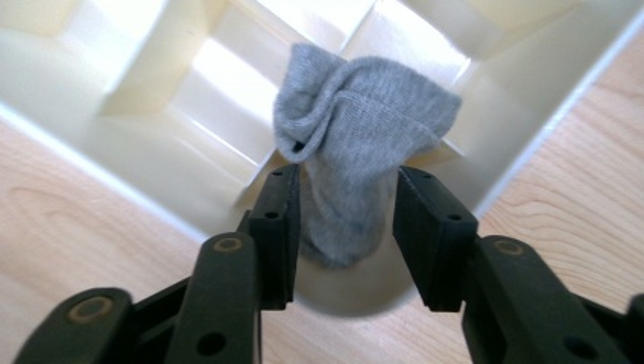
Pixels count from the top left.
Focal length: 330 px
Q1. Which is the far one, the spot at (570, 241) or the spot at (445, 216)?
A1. The spot at (570, 241).

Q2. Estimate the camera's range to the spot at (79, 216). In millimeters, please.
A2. 175 millimeters.

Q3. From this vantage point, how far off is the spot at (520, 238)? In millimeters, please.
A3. 178 millimeters.

